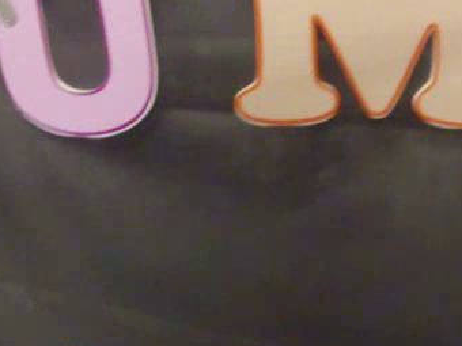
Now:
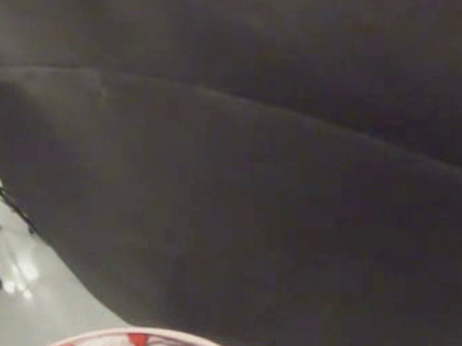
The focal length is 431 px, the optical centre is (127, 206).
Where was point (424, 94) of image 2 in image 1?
[303, 301]
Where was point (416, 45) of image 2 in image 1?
[293, 262]
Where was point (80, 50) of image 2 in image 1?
[7, 267]
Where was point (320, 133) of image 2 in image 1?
[214, 339]
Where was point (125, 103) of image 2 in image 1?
[47, 314]
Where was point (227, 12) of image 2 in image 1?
[128, 243]
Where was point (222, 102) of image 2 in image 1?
[128, 317]
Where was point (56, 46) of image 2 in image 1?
out of view
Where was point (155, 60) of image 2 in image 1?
[70, 280]
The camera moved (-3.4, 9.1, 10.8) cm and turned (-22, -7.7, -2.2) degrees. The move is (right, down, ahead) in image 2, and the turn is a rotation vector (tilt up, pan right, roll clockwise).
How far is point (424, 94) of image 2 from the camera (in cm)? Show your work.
Match in image 1: (303, 301)
Lens distortion: too large to triangulate
Estimated depth ≈ 36.8 cm
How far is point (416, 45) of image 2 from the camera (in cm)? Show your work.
Match in image 1: (293, 262)
Lens distortion: too large to triangulate
Estimated depth ≈ 34.3 cm
